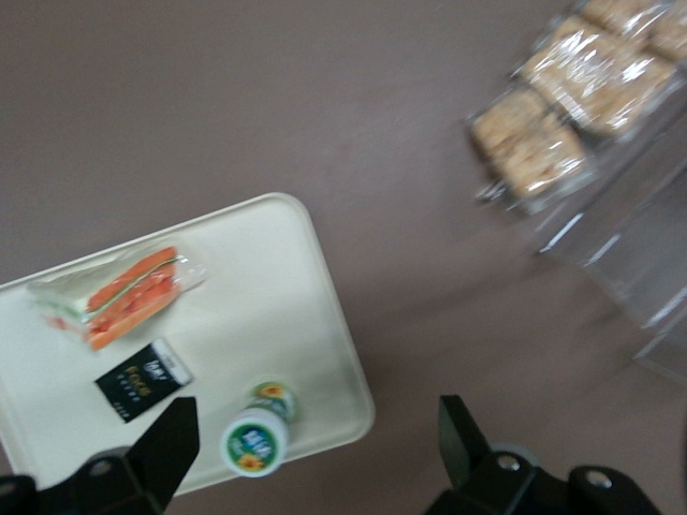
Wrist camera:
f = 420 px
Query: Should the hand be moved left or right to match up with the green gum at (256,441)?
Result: The answer is left.
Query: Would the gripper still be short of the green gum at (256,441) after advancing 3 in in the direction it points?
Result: yes
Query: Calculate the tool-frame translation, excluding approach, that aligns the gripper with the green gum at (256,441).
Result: Shift 2.7 in to the left and 5.0 in down.
